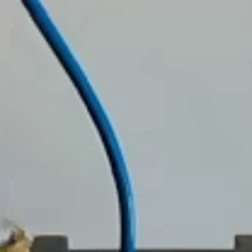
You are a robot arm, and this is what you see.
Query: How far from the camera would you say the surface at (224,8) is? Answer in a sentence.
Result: The surface at (224,8) has a depth from the camera of 0.250 m.
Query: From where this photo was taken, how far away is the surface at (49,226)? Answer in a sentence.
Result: The surface at (49,226) sits 0.237 m from the camera.
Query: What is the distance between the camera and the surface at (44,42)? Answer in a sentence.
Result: Looking through the camera, the surface at (44,42) is about 0.232 m away.
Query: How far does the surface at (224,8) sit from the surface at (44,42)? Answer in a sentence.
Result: Taking depth into account, the surface at (44,42) and the surface at (224,8) are 0.063 m apart.
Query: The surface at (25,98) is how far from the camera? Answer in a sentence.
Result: In camera coordinates, the surface at (25,98) has a depth of 0.232 m.
